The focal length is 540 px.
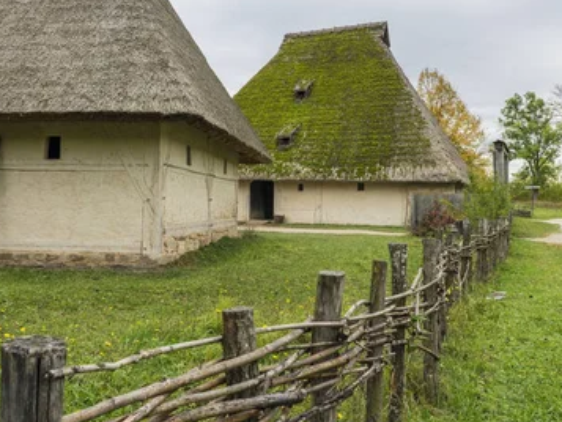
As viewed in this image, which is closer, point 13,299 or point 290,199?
point 13,299

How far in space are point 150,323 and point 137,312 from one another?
0.88 meters

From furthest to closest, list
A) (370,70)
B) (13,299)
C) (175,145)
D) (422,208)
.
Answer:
(370,70) > (422,208) > (175,145) > (13,299)

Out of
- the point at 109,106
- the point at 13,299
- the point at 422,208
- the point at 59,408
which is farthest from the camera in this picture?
the point at 422,208

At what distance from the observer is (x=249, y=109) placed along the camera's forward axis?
2231cm

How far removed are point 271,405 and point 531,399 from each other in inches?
109

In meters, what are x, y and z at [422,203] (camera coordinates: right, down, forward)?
(4.56, -0.24, 17.18)

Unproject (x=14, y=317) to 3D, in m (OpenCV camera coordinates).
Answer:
(-2.75, 1.09, 5.73)

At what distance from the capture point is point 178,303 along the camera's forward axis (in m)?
6.63

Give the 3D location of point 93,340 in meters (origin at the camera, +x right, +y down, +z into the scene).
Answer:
(-1.64, 1.13, 4.82)

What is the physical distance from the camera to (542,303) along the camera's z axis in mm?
7014

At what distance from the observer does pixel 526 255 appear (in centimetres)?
1201

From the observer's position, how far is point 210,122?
8.88 meters

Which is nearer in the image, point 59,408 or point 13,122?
point 59,408

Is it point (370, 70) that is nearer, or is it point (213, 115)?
point (213, 115)

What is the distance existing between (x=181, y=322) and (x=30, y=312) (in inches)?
71.2

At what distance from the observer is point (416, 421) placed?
3.39 metres

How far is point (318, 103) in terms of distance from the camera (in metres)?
21.0

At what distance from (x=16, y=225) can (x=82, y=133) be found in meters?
1.94

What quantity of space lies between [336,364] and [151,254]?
22.5 ft

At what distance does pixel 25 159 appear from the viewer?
9.26 meters

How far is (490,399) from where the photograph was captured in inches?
157

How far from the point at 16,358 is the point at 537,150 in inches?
1969
